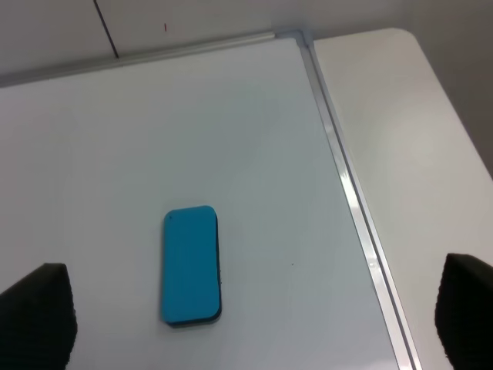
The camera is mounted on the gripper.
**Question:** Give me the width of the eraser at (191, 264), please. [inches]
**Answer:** 2.0 inches.

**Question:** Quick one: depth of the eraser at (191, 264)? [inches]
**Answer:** 16.3 inches.

